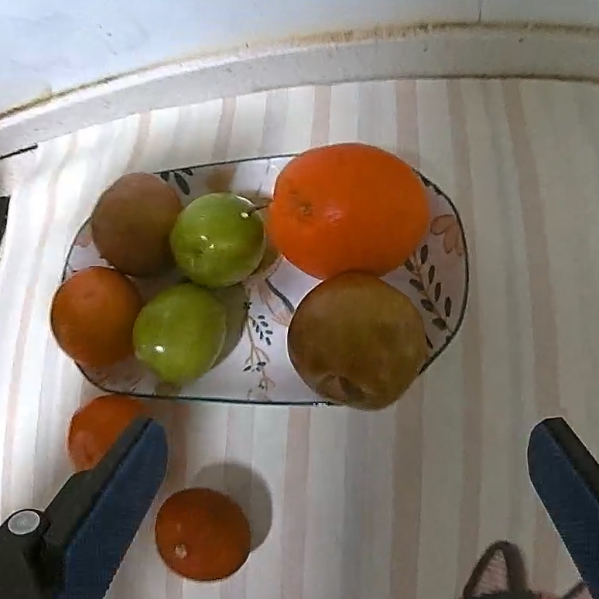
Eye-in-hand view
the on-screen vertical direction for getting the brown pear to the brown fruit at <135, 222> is up
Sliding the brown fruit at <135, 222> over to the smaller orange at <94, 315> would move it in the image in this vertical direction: down.
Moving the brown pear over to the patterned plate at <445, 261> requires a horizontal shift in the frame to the right.
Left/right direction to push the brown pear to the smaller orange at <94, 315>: left.
